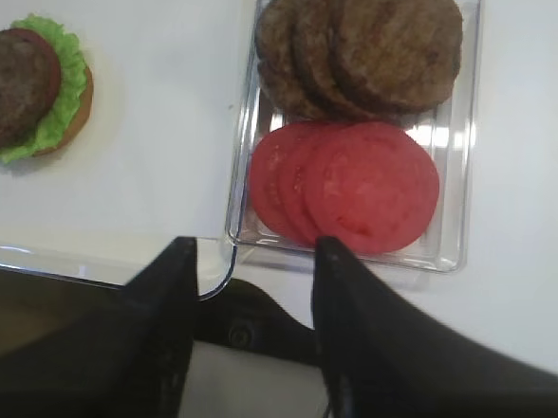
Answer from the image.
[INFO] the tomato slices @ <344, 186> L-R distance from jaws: right by 5.4 centimetres
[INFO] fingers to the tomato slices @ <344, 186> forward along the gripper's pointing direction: 15.9 centimetres
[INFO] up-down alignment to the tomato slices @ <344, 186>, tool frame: down by 3.5 centimetres
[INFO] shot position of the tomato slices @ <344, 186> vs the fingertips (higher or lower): higher
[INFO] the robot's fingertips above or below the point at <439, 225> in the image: below
